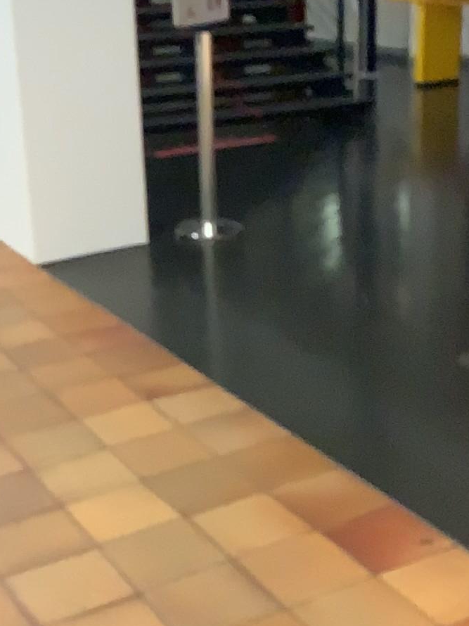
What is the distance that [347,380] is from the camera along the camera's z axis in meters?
3.74

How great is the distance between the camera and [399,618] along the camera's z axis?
247cm

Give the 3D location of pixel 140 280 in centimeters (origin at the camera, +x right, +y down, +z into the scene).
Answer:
(-42, -15, 495)

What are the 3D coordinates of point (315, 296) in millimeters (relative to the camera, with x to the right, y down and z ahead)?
(337, -69, 4584)

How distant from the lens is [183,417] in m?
3.51

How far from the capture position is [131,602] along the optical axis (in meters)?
2.57

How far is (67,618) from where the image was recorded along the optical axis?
2514 mm

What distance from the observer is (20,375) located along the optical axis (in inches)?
153

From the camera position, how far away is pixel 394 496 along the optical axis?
118 inches

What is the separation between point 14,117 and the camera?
4.96 metres

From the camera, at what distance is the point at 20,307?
4.56 m
